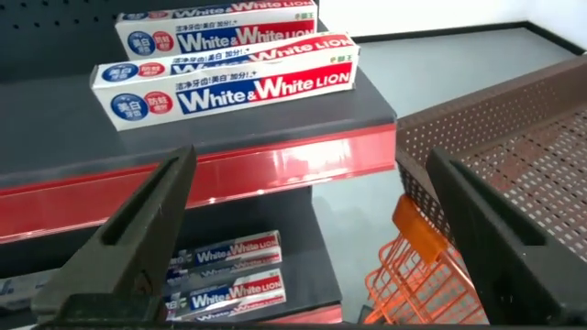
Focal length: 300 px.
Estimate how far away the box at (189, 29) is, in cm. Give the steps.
Physical size ≈ 21.2 cm
Opposite edges: (120, 37), (316, 17)
Apparent size = √((316 - 120)² + (37 - 17)²) = 197 px
Distance from the camera = focal length · physical size / apparent size = 300 · 21.2 / 197 = 32.3 cm
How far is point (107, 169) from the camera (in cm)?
23.3
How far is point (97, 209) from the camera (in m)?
0.24
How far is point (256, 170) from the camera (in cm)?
25.4
